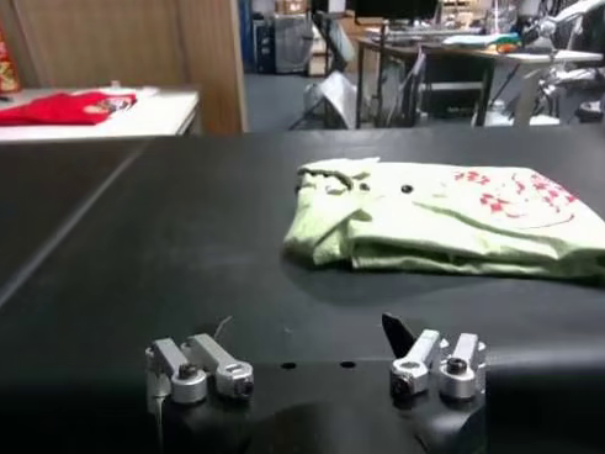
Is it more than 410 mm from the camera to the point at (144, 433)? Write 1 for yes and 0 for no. 0
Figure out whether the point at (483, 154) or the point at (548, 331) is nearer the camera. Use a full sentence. Depth-wise, of the point at (548, 331) and the point at (483, 154), the nearer is the point at (548, 331).
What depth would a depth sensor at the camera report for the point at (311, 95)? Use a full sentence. The point at (311, 95) lies at roughly 4142 mm from the camera.
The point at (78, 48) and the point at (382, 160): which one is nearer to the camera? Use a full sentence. Checking the point at (78, 48) against the point at (382, 160), the one with less depth is the point at (382, 160).
